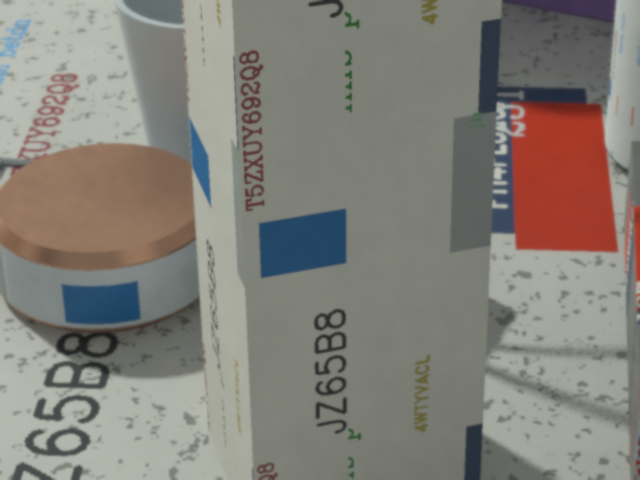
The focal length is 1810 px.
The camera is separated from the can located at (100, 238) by six hundred forty-two millimetres.
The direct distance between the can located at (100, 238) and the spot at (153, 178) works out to forty-four millimetres.
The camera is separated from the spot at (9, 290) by six hundred fifty-eight millimetres.
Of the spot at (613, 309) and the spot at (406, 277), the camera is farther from the spot at (613, 309).
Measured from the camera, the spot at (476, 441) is five hundred fifty-five millimetres away.
